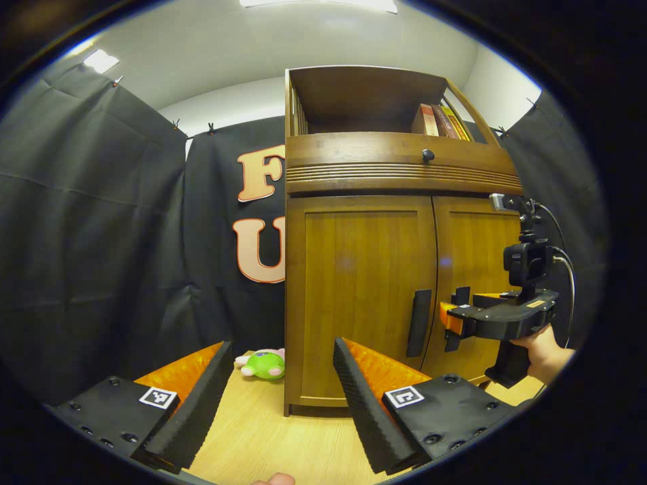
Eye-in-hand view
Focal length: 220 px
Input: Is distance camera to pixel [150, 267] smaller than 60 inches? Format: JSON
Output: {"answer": true}
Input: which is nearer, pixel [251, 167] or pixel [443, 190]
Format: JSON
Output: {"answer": "pixel [443, 190]"}
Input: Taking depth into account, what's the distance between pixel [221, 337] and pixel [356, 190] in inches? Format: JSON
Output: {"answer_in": 38.2}
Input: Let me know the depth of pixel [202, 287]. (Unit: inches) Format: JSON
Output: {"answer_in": 34.4}
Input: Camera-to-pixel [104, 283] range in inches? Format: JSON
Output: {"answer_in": 16.9}
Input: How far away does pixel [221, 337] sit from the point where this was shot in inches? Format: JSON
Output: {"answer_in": 34.4}
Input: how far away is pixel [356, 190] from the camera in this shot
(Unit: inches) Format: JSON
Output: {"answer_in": 15.8}
